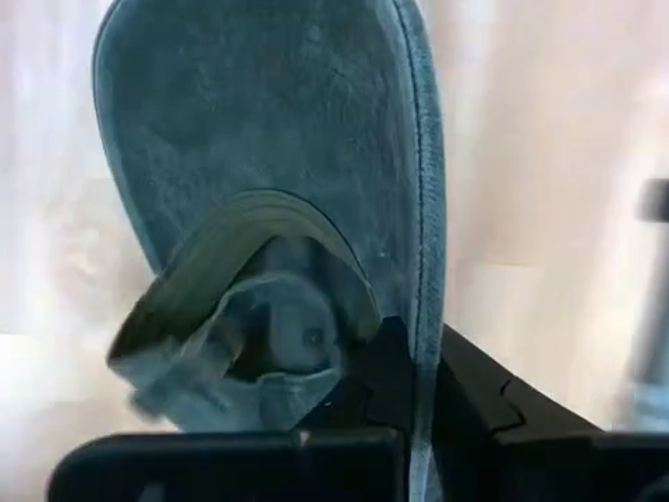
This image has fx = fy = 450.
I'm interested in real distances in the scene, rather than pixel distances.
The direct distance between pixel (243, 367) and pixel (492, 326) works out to 168 mm.
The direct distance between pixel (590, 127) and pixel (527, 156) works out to 40 mm.
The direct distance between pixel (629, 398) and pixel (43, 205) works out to 369 mm.
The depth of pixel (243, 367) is 160 mm.
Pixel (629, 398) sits 284 mm from the camera.
